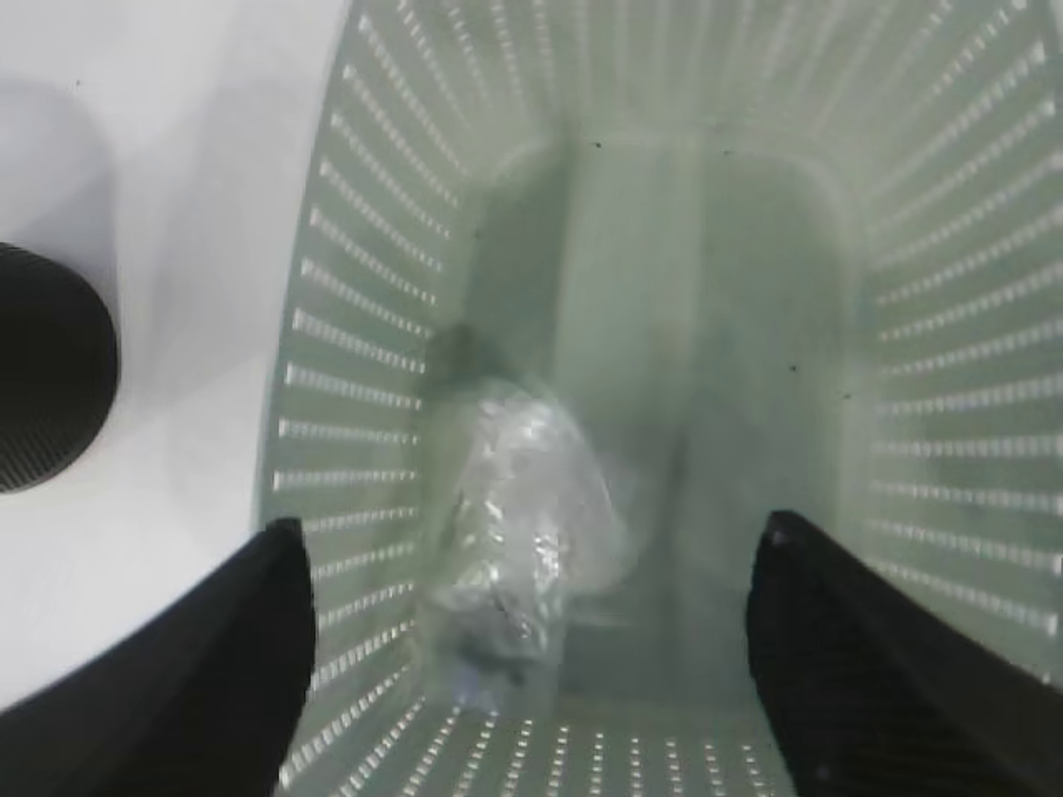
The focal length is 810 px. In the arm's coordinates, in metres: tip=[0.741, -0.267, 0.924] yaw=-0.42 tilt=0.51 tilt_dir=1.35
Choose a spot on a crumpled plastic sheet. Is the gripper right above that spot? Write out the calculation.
Crumpled plastic sheet: at (519, 527)
Spot straight below the gripper: (562, 482)
Error right in the image ≈ -0.013 m
Error up in the image ≈ -0.013 m
Image right, in the arm's axes = (cos(yaw), sin(yaw)) = (cos(-0.42), sin(-0.42)) = (0.913, -0.408)
Image up, in the arm's axes = (-sin(yaw), cos(yaw)) = (0.408, 0.913)
Move = error right × image right + error up × image up = -0.013 × (0.913, -0.408) + (-0.013) × (0.408, 0.913) = (-0.017, -0.007) m
Goal = tip + move = (0.741, -0.267) + (-0.017, -0.007) = (0.724, -0.274) m
Distance to move = √((-0.017)² + (-0.007)²) = 0.018 m
Lined up (within 0.02 m)? 0.018 < 0.02, so yes
